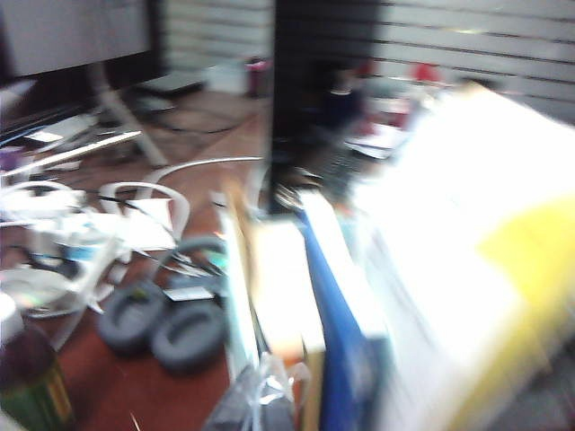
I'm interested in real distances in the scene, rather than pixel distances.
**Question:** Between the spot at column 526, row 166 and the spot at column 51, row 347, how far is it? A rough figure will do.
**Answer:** 17 in.

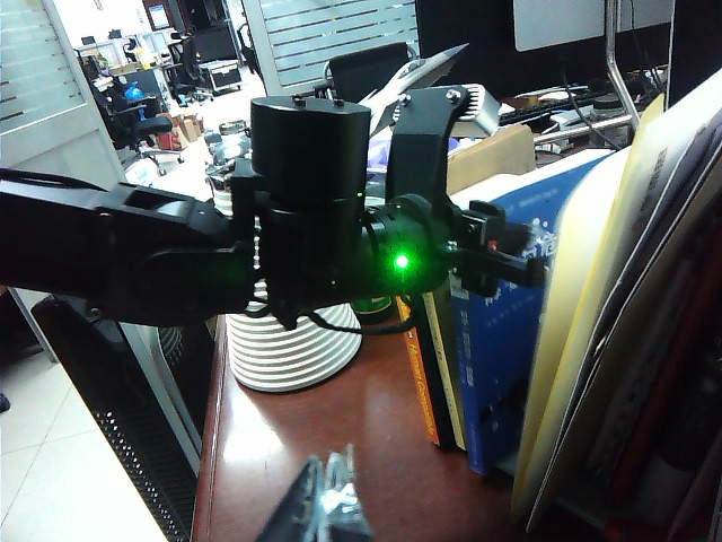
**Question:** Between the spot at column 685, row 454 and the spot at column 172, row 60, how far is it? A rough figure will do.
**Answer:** 220 in.

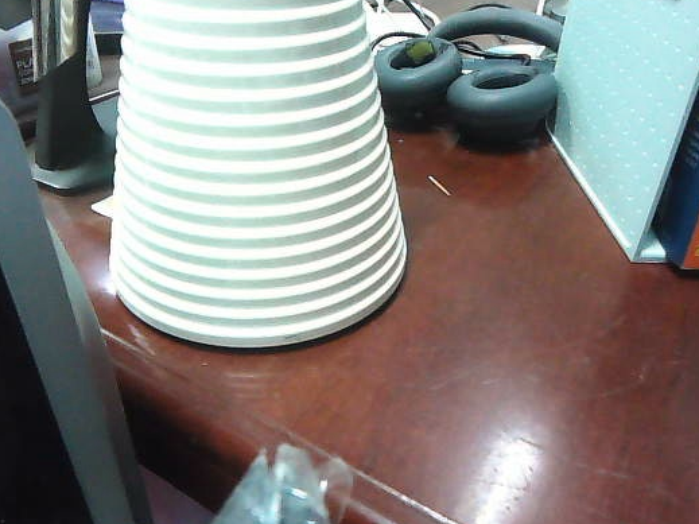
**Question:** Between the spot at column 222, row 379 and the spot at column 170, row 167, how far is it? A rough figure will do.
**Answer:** 4 in.

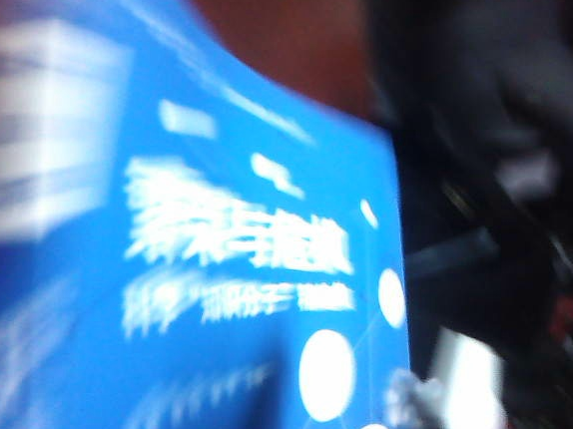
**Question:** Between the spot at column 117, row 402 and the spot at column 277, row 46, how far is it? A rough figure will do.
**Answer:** 7 in.

